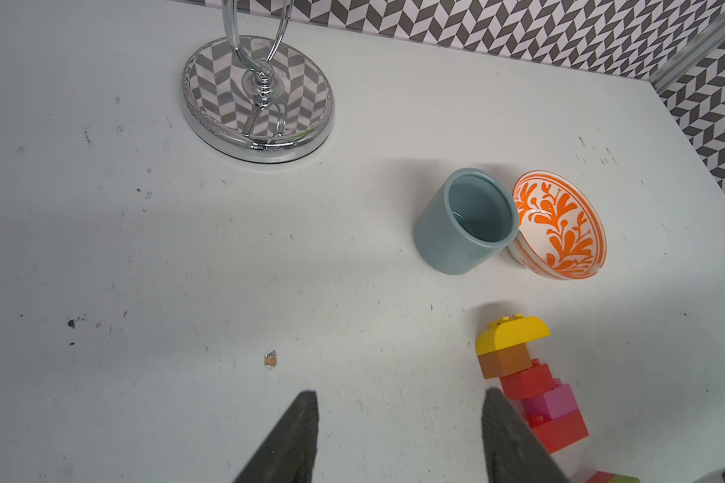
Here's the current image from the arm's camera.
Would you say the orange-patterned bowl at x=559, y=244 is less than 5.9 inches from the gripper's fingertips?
No
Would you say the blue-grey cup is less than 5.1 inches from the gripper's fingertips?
No
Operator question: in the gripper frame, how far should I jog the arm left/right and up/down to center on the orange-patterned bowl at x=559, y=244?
Right by 7.8 inches; down by 4.5 inches
